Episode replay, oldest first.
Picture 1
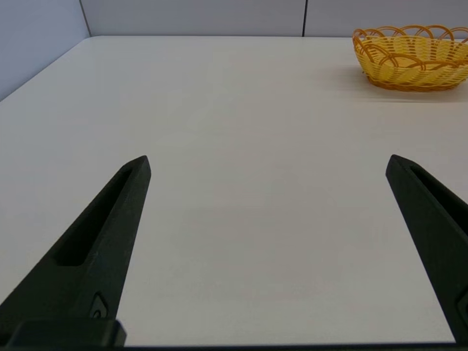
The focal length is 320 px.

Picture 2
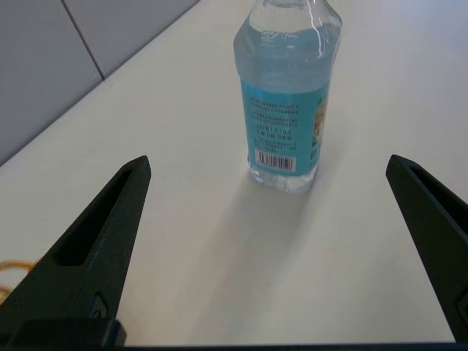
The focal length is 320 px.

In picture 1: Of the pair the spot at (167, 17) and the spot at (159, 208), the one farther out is the spot at (167, 17).
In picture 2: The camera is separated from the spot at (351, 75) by 34.2 centimeters.
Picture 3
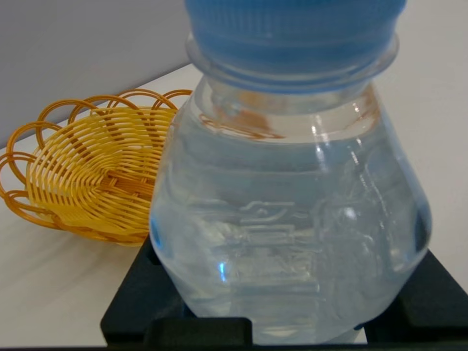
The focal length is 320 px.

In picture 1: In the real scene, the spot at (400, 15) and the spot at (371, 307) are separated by 56.8 centimeters, point to point.
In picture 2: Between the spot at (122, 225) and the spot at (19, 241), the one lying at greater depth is the spot at (19, 241).
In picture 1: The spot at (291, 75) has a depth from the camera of 44.7 centimeters.
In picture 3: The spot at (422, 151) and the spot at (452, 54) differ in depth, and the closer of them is the spot at (422, 151).
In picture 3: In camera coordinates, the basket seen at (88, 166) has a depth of 24.1 centimeters.
